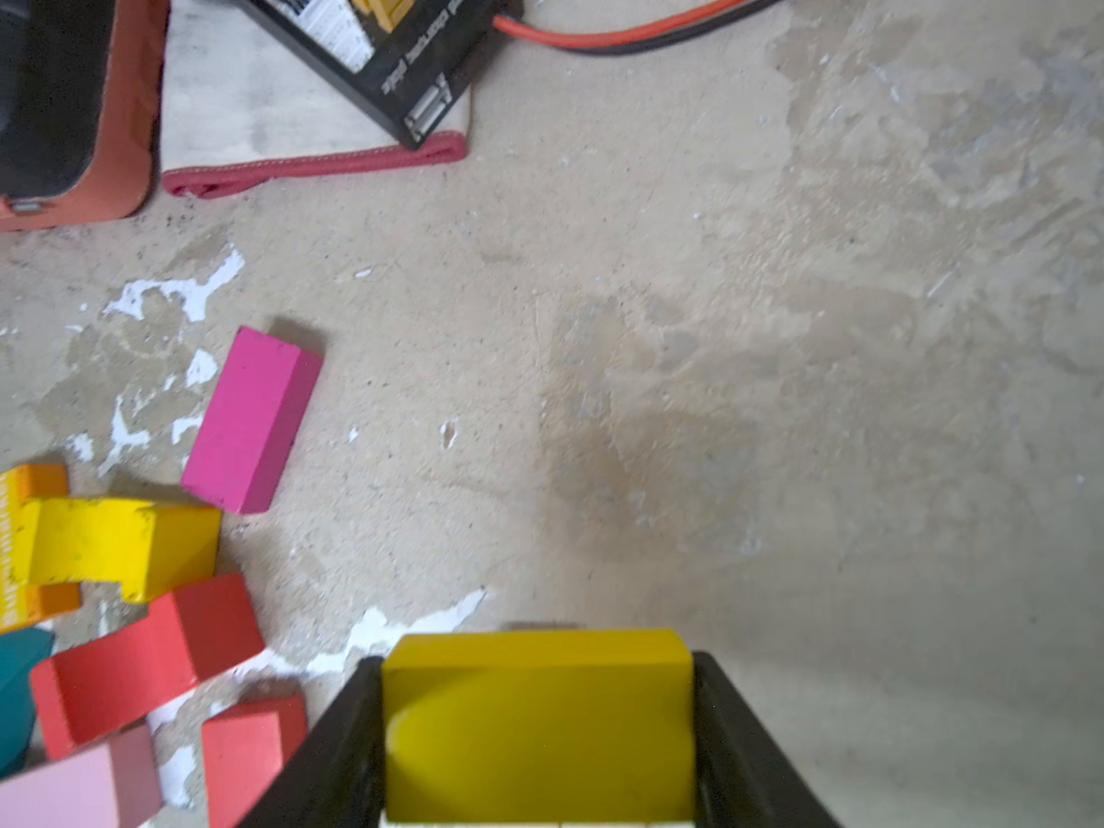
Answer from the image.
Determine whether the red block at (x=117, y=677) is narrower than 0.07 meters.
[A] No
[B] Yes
[B]
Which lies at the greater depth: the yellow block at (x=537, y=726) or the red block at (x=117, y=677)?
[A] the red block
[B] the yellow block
[A]
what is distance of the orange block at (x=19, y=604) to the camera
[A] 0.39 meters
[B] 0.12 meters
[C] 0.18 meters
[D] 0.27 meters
[C]
